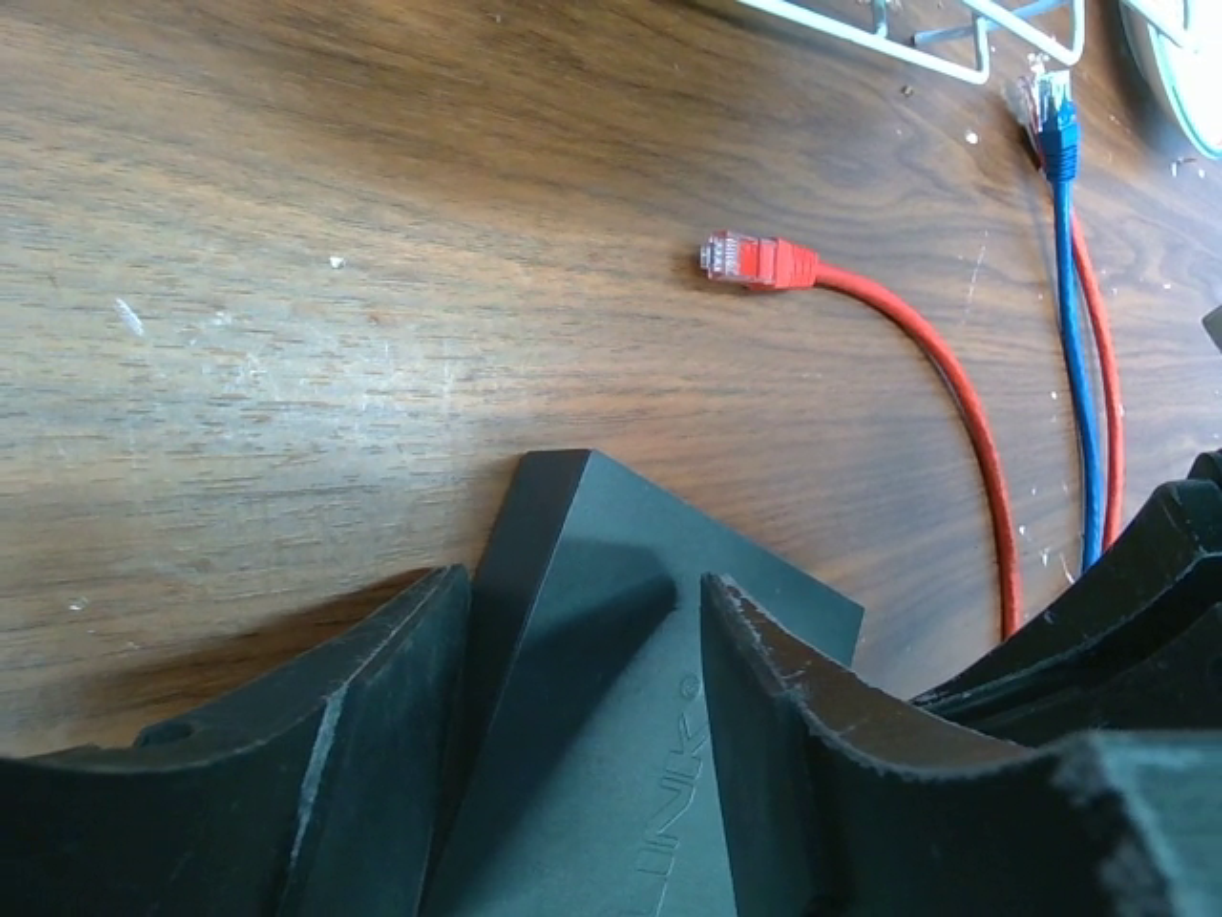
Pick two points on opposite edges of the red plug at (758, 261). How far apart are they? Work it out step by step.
Physical size ≈ 1.2 cm
Edges: (755, 287), (762, 239)
Size in the image = √((762 − 755)² + (287 − 239)²) = 49 px
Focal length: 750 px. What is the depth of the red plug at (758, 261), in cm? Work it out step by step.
Distance from the camera = focal length × physical size ÷ size in the image = 750 × 1.2 ÷ 49 = 18.4 cm
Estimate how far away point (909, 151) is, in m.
0.262
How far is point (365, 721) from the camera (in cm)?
8.4
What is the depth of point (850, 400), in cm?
23.7
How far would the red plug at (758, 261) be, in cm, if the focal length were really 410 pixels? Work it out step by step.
Distance from the camera = focal length × physical size ÷ size in the image = 410 × 1.2 ÷ 49 = 10.0 cm
